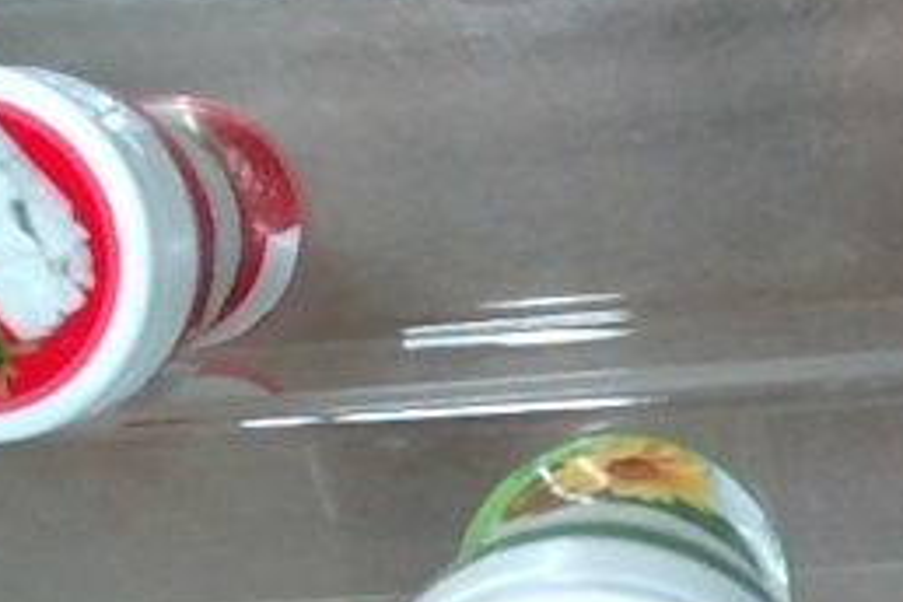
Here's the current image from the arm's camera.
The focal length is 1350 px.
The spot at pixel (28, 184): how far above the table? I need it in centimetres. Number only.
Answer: 17.2
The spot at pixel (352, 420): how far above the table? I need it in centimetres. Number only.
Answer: 14.0
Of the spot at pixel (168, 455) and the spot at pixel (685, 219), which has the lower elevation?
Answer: spot at pixel (685, 219)
